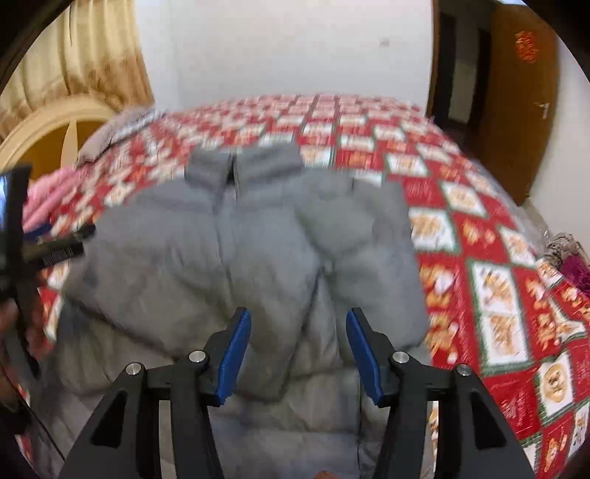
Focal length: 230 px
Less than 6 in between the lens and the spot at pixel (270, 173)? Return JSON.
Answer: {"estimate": false}
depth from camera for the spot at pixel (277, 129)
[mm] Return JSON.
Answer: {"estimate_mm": 564}
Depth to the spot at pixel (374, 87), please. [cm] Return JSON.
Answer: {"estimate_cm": 151.7}
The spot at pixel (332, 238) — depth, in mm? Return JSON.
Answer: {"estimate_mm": 212}
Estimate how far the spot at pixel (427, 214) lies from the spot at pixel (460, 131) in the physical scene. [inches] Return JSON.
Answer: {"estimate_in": 152.3}
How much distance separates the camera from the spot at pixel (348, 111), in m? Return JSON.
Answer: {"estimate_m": 0.679}
